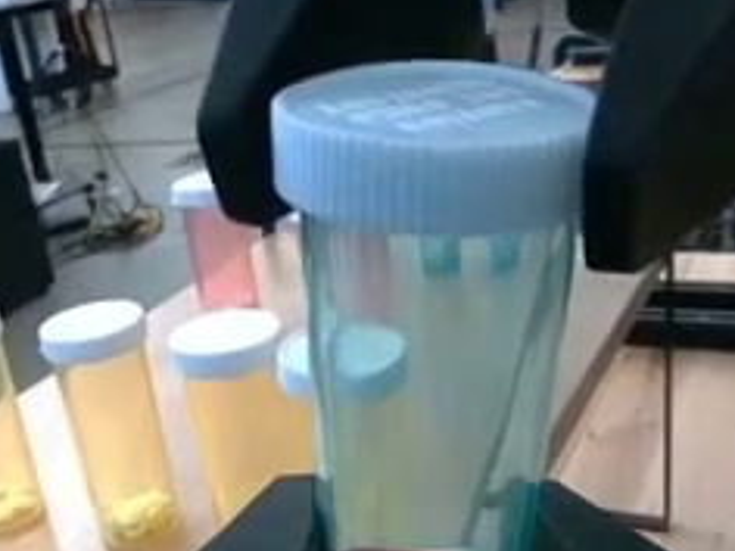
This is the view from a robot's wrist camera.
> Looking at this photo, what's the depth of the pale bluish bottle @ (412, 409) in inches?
roughly 3.3in
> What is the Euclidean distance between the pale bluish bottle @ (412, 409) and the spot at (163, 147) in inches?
roughly 199.1in
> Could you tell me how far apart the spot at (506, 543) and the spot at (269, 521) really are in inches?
roughly 0.9in
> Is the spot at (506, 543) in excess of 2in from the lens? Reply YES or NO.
YES
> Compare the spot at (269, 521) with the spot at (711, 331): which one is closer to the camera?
the spot at (269, 521)
